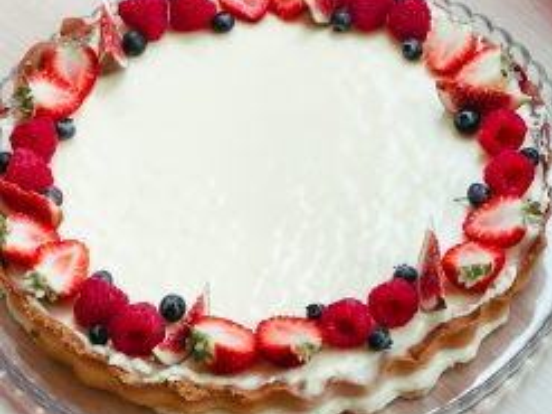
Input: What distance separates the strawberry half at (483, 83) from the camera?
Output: 118.7 cm
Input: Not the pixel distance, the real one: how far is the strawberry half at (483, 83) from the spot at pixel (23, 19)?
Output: 24.9 cm
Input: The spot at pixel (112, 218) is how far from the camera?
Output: 113.4 cm
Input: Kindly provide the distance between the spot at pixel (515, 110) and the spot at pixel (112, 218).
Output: 19.3 cm
